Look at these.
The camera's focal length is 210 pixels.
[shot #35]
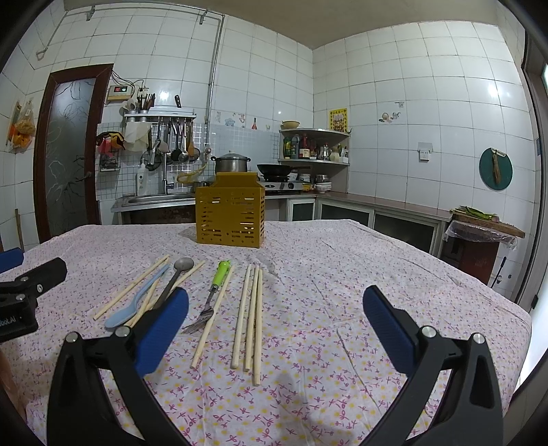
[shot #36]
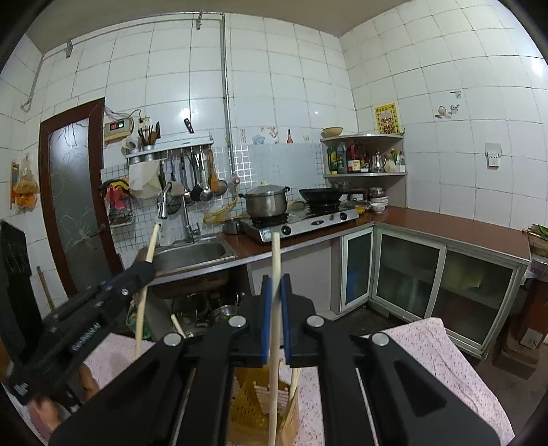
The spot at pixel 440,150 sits 1.18 m from the camera.
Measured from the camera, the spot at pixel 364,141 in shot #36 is 1.62 m away.
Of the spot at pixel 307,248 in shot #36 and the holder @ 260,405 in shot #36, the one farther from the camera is the spot at pixel 307,248 in shot #36.
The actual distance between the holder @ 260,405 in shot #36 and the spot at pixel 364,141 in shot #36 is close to 1.89 m.
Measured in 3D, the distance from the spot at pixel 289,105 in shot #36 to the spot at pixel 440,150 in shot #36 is 1.29 m.
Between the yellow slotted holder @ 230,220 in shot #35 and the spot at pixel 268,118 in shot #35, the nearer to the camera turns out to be the yellow slotted holder @ 230,220 in shot #35.
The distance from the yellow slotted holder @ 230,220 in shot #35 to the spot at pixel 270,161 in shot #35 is 1.79 m.
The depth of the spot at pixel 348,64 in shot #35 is 1.80 m.
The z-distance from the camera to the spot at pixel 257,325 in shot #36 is 0.08 m.
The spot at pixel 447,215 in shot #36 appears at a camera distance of 1.23 m.
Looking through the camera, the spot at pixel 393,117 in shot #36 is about 1.49 m away.
